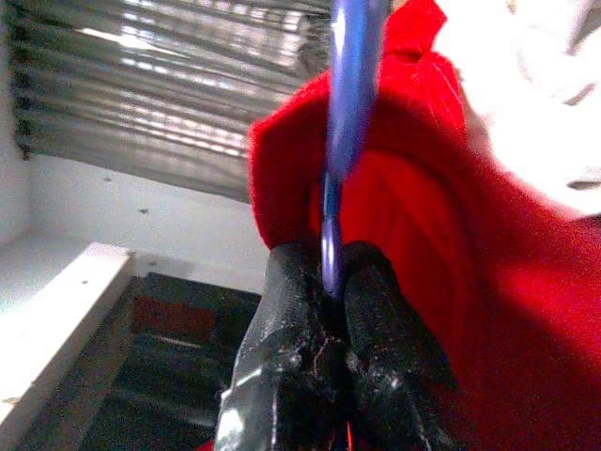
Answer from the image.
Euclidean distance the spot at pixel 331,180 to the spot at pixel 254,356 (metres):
0.036
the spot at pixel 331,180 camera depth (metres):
0.075
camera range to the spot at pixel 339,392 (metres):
0.062
